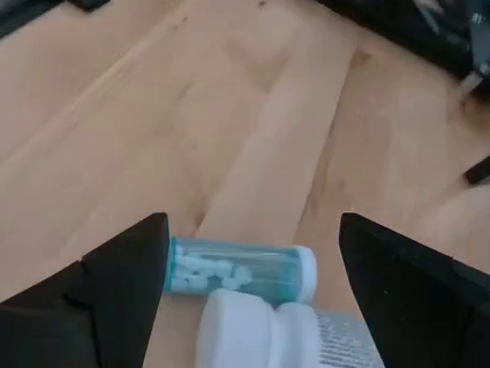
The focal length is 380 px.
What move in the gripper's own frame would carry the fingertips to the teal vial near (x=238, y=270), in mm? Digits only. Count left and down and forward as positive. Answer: (+4, +44, +38)
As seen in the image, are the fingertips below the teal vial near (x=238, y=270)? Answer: no
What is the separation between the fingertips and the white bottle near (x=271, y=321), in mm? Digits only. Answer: 50
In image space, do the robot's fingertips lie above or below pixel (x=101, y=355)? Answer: above
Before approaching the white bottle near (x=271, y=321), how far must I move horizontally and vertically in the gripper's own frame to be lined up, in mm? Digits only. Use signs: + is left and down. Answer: (-7, +48)
